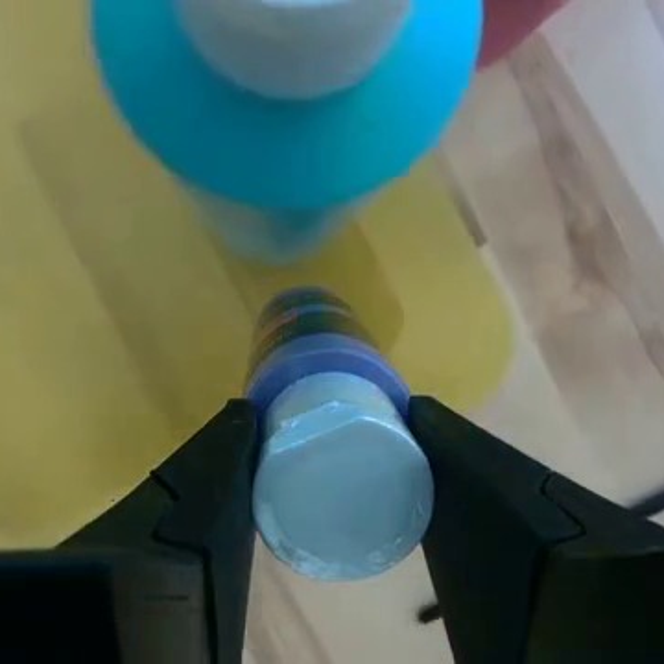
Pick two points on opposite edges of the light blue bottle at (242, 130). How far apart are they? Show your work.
Real size ≈ 4.0 cm
Edges: (131, 130), (441, 130)
Size in the image = 441 − 131 = 310 px
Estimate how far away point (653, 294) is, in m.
0.216
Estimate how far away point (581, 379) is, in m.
0.216
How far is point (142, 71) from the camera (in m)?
0.073
